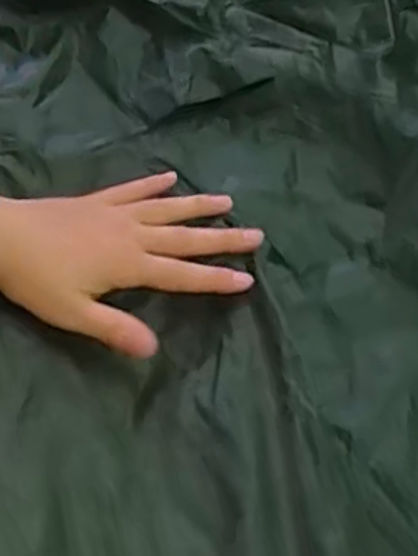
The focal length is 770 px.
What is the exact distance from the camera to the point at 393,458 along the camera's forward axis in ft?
1.546

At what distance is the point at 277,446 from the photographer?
0.429 meters

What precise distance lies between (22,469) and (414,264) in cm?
27.2

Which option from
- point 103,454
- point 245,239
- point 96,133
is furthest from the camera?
point 96,133

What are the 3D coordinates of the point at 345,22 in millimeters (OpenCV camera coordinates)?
(99, -185, 544)

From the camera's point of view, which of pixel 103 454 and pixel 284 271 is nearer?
pixel 103 454

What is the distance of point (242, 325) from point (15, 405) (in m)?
0.137

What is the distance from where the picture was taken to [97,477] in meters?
0.418

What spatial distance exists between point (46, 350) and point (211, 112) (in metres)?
0.209

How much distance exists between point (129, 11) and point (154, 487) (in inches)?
13.17

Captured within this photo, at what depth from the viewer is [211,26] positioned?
55.2 centimetres

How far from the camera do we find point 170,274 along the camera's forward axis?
45.7 centimetres

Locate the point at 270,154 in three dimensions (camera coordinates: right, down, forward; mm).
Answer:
(44, -88, 542)

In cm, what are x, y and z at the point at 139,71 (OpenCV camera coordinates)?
(-5.1, -15.2, 55.0)

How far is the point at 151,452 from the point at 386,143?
9.98 inches

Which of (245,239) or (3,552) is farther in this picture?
(245,239)

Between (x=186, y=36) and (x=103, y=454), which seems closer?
(x=103, y=454)

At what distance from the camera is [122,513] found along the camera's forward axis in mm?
414

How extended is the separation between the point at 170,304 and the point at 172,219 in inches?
2.11

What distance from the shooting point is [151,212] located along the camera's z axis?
480mm

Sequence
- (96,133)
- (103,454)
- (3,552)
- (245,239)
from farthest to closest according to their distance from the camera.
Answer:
(96,133) > (245,239) > (103,454) > (3,552)

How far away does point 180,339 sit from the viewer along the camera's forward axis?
1.529 ft

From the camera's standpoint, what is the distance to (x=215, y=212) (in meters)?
0.491
